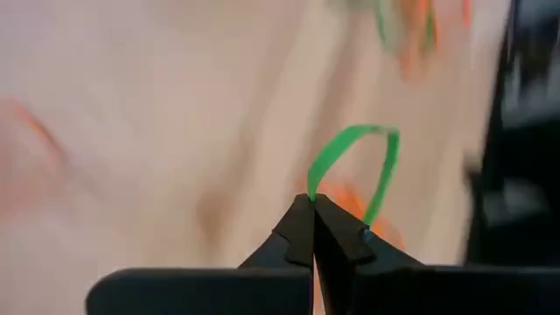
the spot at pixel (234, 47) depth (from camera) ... 21 cm
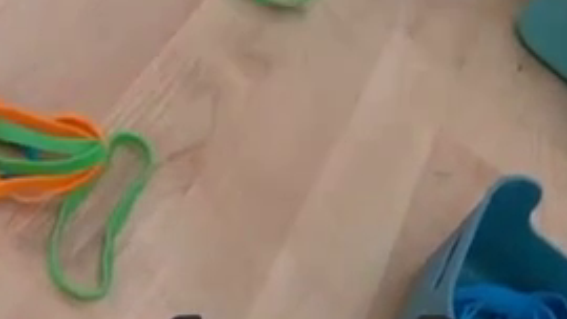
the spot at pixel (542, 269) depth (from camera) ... 31 cm
